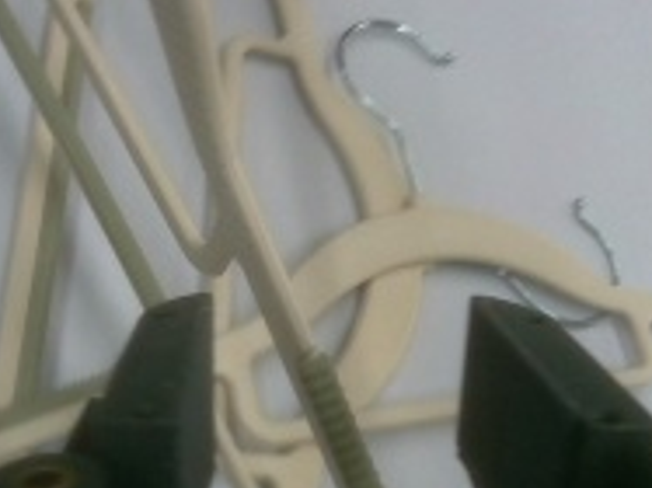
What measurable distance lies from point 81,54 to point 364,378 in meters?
0.14

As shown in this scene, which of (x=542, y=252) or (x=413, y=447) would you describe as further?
(x=542, y=252)

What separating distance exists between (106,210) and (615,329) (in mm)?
185

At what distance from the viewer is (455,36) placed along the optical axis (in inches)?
12.37

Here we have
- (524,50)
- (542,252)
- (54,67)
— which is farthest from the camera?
(524,50)

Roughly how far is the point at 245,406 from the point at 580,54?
217mm

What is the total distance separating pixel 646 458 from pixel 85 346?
0.561 ft

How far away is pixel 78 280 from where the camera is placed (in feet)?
0.72

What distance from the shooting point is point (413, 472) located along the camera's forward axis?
0.23 meters

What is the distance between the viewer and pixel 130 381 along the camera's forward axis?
81 mm

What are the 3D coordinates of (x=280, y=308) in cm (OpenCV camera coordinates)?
(-1.4, 2.0, 22.9)

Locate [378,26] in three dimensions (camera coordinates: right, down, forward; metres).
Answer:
(0.019, -0.083, 0.302)

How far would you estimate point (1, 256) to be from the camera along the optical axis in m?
0.21

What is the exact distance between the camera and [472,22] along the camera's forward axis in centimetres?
32.1

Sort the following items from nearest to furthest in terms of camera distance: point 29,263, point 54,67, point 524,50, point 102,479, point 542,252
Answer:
point 102,479
point 29,263
point 54,67
point 542,252
point 524,50

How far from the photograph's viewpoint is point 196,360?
9.0 cm

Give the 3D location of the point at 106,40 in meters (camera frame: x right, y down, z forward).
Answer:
(-0.075, -0.069, 0.258)

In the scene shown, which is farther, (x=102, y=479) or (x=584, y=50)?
(x=584, y=50)

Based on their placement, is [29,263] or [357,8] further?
[357,8]

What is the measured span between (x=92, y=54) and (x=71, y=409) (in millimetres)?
121

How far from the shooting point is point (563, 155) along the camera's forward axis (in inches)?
12.12

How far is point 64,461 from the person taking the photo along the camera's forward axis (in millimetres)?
69

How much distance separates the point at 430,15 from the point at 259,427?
0.18 meters
